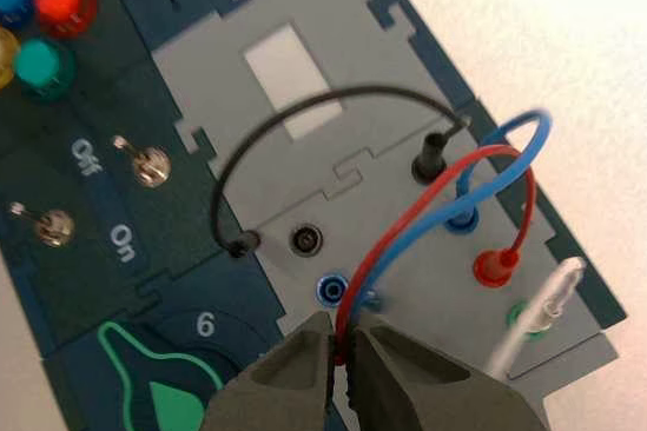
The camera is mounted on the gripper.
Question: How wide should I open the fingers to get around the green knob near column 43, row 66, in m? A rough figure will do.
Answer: 0.03 m

